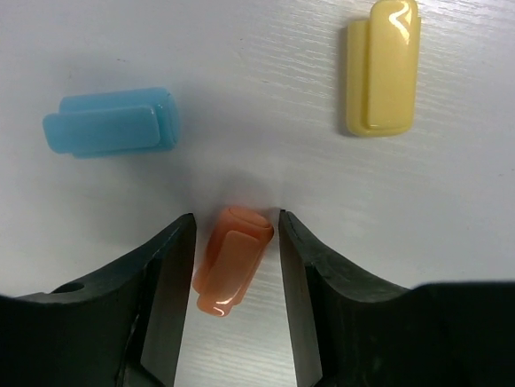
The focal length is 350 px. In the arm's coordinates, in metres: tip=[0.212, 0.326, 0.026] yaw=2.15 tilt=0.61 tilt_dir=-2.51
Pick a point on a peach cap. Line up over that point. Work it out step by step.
Peach cap: pixel (228, 267)
Going straight down, the gripper lands at: (236, 221)
Gap right in the image: about -0.003 m
Gap up in the image: about -0.015 m
Image right, in the arm's axes = (cos(yaw), sin(yaw)) = (cos(2.15), sin(2.15)) = (-0.547, 0.837)
Image up, in the arm's axes = (-sin(yaw), cos(yaw)) = (-0.837, -0.547)
Move = gap right * image right + gap up * image up = -0.003 * (-0.547, 0.837) + (-0.015) * (-0.837, -0.547) = (0.014, 0.006) m
Target = tip + move = (0.212, 0.326) + (0.014, 0.006) = (0.226, 0.332) m
Distance to move = sqrt(0.014^2 + 0.006^2) = 0.015 m
Lined up already (within 0.02 m)? 0.015 < 0.02, so yes
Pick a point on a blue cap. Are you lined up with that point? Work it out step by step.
Blue cap: pixel (110, 122)
Going straight down, the gripper lands at: (236, 221)
Gap right in the image: about -0.042 m
Gap up in the image: about 0.044 m
Image right, in the arm's axes = (cos(yaw), sin(yaw)) = (cos(2.15), sin(2.15)) = (-0.547, 0.837)
Image up, in the arm's axes = (-sin(yaw), cos(yaw)) = (-0.837, -0.547)
Move = gap right * image right + gap up * image up = -0.042 * (-0.547, 0.837) + 0.044 * (-0.837, -0.547) = (-0.014, -0.059) m
Target = tip + move = (0.212, 0.326) + (-0.014, -0.059) = (0.198, 0.267) m
Distance to move = sqrt((-0.014)^2 + (-0.059)^2) = 0.061 m
Lined up (within 0.02 m)? 0.061 >= 0.02, so no
